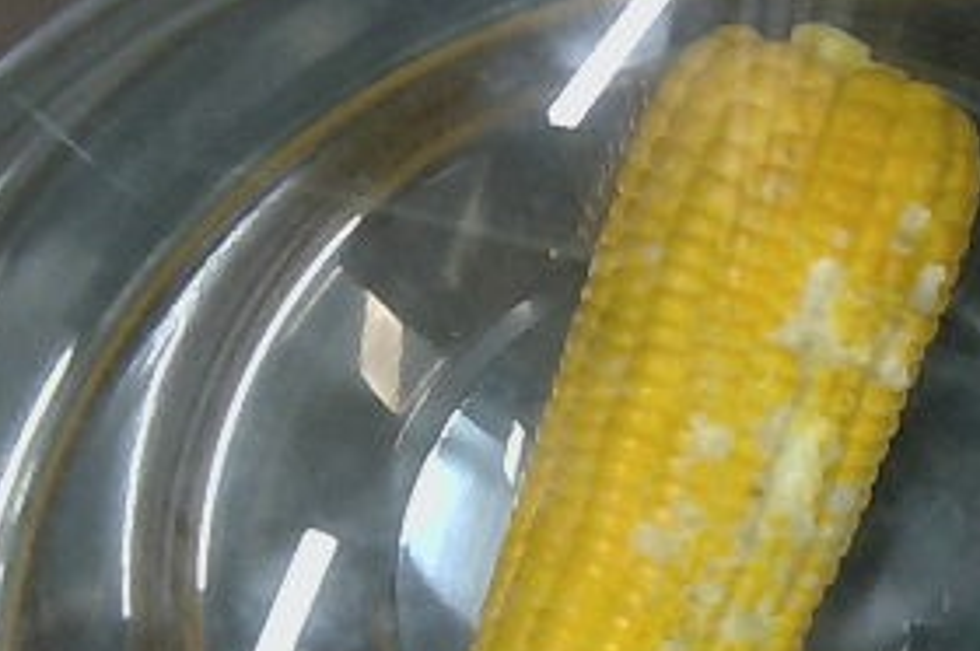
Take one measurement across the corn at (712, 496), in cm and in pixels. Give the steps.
True size ≈ 4.8 cm
Opposite edges: (541, 439), (849, 542)
Size in the image = √((849 - 541)² + (542 - 439)²) = 325 px
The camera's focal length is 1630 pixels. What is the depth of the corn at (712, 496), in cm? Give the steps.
Depth = focal length · true size / size in the image = 1630 · 4.8 / 325 = 24.1 cm
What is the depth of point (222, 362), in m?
0.245
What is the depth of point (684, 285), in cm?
22.5
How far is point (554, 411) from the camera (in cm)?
24.0
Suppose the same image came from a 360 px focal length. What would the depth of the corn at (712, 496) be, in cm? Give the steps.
Depth = focal length · true size / size in the image = 360 · 4.8 / 325 = 5.3 cm
